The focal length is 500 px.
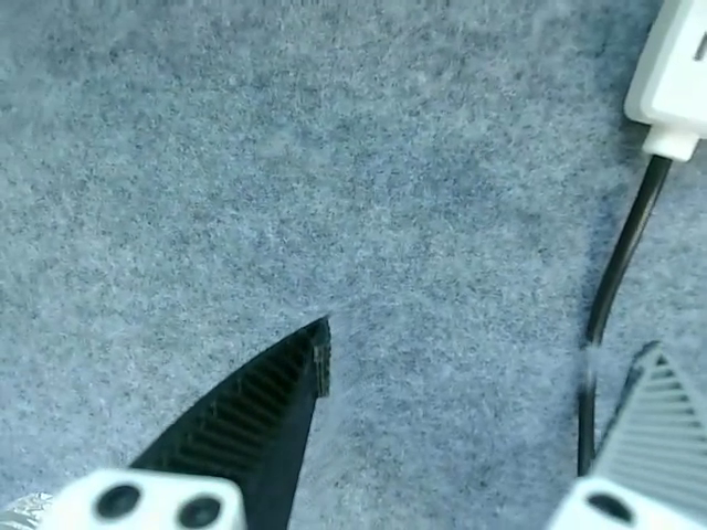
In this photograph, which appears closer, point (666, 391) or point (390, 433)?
point (666, 391)

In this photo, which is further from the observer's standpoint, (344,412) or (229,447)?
(344,412)

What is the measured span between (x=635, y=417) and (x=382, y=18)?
13.1 cm

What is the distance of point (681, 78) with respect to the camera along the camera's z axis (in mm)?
123

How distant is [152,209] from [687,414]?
6.89 inches

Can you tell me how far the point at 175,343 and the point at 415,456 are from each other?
0.342 feet

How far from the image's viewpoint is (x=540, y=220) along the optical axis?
162mm

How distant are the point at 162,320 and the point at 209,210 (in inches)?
1.97

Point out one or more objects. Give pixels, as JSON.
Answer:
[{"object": "black cable", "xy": [618, 277]}]

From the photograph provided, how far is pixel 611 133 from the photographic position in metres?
0.148

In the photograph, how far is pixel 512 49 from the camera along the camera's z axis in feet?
0.494

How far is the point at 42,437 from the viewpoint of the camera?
22.2 cm

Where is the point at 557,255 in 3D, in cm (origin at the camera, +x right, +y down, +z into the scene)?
(6.7, -0.4, 16.3)

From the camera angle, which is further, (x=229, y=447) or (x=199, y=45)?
(x=199, y=45)

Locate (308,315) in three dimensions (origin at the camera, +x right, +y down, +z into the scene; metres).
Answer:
(-0.016, 0.018, 0.186)

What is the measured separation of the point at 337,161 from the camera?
0.172 m

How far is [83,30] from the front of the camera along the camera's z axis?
6.94 inches

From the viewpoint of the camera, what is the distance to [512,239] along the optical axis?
0.546ft
